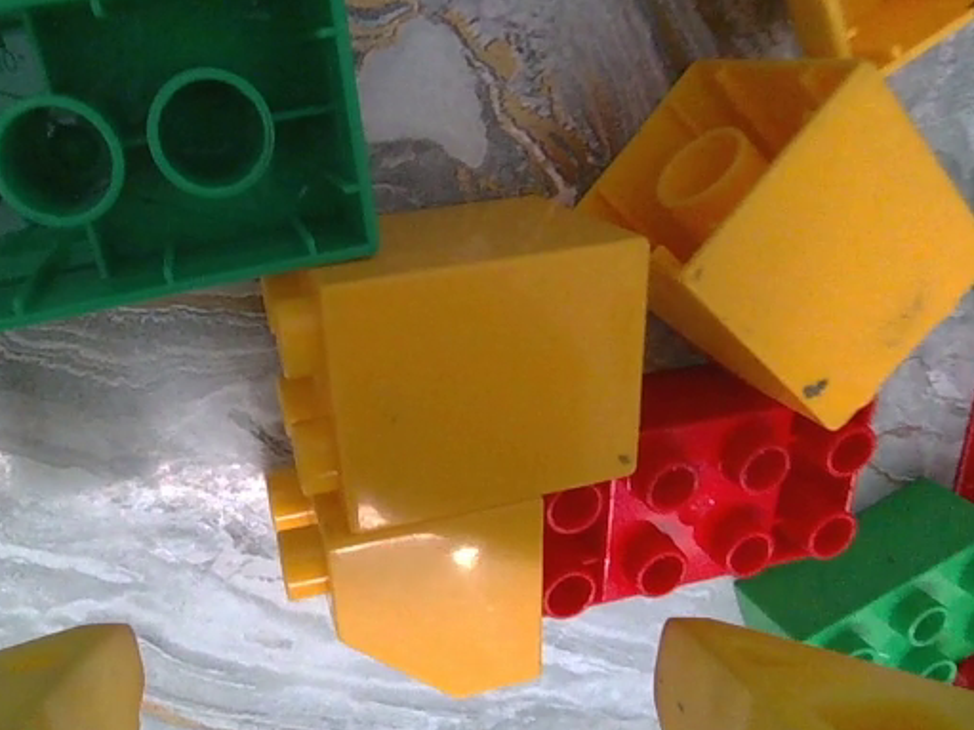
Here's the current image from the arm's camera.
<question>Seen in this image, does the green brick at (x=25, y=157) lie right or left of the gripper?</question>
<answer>left</answer>
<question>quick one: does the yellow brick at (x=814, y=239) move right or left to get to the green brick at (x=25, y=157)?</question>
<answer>left</answer>
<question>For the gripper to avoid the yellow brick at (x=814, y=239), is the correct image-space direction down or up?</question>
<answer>down</answer>
